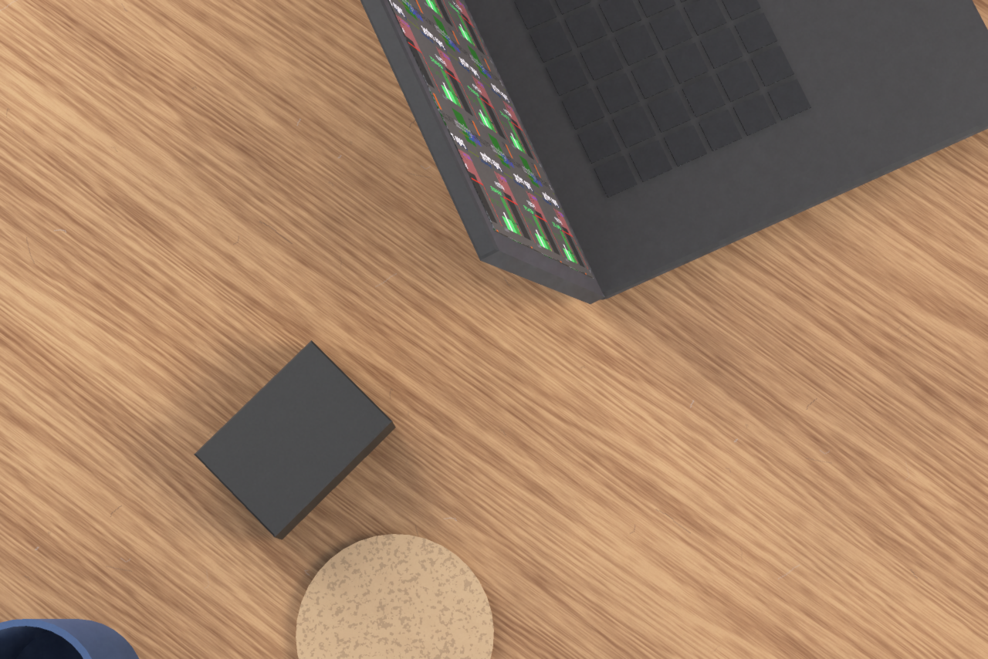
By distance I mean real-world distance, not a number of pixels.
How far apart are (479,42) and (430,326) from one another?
0.141 metres

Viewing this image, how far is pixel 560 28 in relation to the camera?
2.759 feet

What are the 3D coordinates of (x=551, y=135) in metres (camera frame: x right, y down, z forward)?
(0.028, -0.096, 0.833)

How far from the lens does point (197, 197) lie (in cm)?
84.1

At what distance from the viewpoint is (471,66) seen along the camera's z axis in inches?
29.77

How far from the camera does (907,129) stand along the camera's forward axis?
0.832m

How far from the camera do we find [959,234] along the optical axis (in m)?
0.835

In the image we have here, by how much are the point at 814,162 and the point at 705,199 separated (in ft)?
0.189

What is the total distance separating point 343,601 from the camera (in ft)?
2.632

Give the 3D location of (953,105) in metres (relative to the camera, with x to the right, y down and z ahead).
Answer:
(0.228, -0.111, 0.834)

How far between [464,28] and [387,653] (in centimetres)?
29.8

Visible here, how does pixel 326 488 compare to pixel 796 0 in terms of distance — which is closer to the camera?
pixel 326 488

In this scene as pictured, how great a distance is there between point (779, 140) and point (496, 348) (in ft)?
0.569

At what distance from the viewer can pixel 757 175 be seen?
2.718 ft

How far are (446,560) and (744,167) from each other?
241mm

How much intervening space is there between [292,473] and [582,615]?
6.06 inches

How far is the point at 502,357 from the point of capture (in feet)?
2.710

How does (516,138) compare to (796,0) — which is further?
(796,0)

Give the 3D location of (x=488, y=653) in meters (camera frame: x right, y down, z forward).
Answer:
(-0.003, 0.153, 0.798)

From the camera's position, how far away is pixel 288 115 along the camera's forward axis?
848 mm
